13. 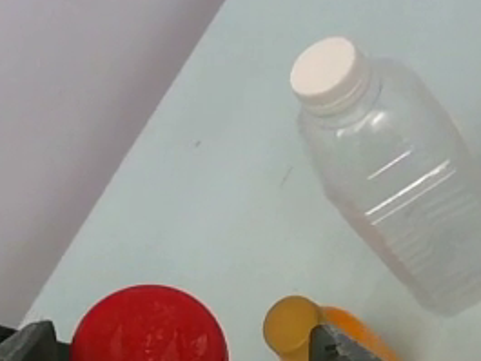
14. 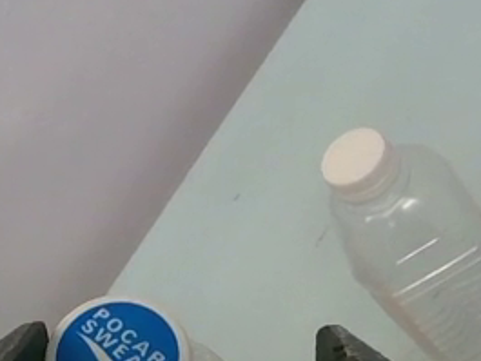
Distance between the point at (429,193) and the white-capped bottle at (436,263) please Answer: 42 mm.
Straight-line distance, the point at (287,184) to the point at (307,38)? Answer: 224 mm.
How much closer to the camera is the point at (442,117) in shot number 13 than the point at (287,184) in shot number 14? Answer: 358 mm.
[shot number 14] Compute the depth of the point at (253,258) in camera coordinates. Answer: 731 mm.
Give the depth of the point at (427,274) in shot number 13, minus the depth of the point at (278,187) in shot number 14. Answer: -303 mm.
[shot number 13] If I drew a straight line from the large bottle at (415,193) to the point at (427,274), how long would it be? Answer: 82 mm.
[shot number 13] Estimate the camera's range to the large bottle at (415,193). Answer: 413 mm.
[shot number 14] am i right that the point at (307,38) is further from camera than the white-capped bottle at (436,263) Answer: Yes.
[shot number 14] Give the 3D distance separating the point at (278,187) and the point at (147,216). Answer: 228 mm.
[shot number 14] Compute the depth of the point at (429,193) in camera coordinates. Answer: 407 mm.
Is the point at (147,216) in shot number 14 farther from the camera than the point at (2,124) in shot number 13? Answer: Yes.
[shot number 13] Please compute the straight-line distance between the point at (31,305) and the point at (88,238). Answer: 137 mm.
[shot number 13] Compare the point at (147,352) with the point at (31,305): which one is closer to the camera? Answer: The point at (147,352).
